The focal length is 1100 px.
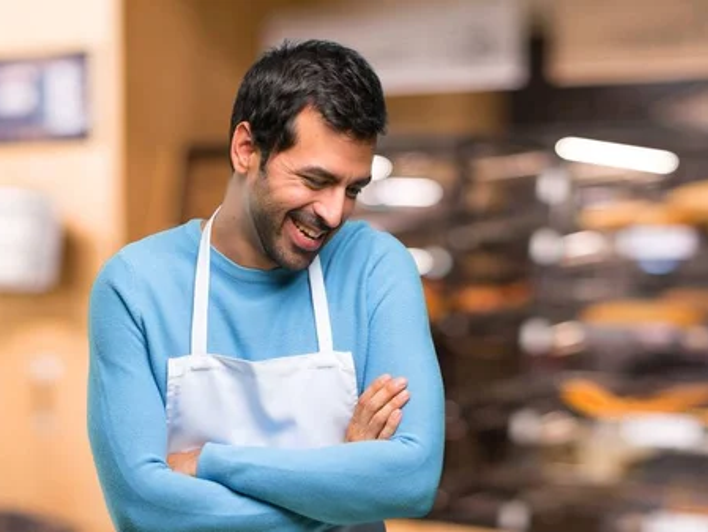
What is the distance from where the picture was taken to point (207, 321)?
58.8 inches

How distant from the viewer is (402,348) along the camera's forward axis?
1.52 metres

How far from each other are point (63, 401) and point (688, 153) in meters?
2.79

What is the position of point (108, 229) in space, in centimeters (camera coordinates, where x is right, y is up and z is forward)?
(-97, 14, 435)

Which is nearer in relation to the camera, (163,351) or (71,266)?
(163,351)

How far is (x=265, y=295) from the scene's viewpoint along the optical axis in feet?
4.95

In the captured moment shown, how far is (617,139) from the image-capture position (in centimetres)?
438

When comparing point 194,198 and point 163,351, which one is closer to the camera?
point 163,351

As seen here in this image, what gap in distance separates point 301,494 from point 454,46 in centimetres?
377

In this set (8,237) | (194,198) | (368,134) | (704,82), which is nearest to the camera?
(368,134)

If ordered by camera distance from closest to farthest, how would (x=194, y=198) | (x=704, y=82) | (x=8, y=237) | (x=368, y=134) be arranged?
1. (x=368, y=134)
2. (x=8, y=237)
3. (x=194, y=198)
4. (x=704, y=82)

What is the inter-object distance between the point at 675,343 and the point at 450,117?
7.91 feet

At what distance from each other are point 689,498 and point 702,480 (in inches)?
4.7

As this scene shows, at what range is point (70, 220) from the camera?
4404mm

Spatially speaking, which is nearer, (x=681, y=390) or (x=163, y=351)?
(x=163, y=351)

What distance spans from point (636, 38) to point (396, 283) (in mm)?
3307

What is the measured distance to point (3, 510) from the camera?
4.47 metres

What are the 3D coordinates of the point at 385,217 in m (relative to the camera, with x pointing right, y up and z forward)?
(0.15, 0.23, 5.16)

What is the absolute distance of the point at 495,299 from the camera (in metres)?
5.24

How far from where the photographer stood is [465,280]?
5189 mm

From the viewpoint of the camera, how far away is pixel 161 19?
4.62 meters

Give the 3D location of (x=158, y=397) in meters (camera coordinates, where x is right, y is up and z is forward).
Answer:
(-0.27, -0.18, 1.50)

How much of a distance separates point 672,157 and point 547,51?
2.23m
